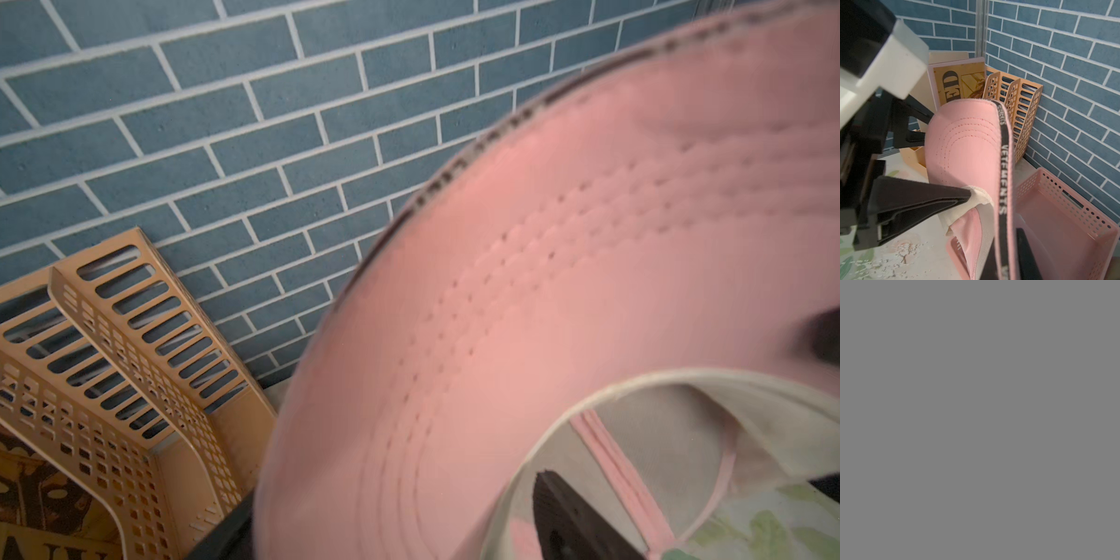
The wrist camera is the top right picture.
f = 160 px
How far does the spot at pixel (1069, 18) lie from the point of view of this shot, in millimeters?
About 384 millimeters.
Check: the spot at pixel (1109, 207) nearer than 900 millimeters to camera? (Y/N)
Y
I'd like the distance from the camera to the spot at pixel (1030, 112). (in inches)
Estimated at 20.3 inches.
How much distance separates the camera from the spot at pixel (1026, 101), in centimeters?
That's 57.2 centimeters.
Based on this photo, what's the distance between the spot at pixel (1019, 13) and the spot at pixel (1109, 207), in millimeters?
Approximately 639 millimeters.
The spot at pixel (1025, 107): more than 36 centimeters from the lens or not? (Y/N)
Y
